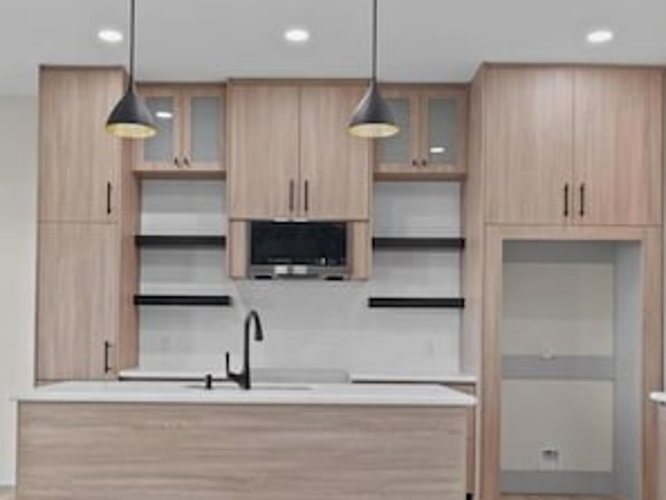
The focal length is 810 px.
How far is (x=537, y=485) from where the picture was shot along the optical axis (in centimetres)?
580

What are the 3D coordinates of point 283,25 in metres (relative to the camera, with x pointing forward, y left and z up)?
(4.73, 0.28, 1.26)

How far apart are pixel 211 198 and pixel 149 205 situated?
0.47 metres

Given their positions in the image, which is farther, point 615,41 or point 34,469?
point 615,41

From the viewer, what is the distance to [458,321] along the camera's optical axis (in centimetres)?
601

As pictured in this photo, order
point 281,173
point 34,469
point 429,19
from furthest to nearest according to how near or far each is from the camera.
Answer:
point 281,173 → point 429,19 → point 34,469

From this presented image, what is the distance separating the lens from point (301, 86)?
5.65 metres

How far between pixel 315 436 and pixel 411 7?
242 centimetres

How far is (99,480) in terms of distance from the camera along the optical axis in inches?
128

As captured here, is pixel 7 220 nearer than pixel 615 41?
No

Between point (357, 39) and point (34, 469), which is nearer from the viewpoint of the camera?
point (34, 469)

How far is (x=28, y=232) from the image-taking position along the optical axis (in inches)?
237

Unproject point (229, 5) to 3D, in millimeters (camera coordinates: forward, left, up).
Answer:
(4450, 554, 1291)

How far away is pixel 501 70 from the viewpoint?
5445 millimetres

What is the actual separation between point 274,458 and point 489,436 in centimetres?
232

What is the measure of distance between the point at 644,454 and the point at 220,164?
11.2 ft

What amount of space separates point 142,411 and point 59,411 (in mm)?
346

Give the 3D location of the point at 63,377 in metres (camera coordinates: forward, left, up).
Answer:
(5.23, 1.77, -0.84)

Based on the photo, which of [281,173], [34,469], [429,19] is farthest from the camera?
[281,173]

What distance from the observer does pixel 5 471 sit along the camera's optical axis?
5768 mm

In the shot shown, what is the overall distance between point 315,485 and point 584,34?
3.16 metres

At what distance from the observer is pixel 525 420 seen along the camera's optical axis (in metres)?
5.86

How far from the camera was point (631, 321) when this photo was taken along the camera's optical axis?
5.53m
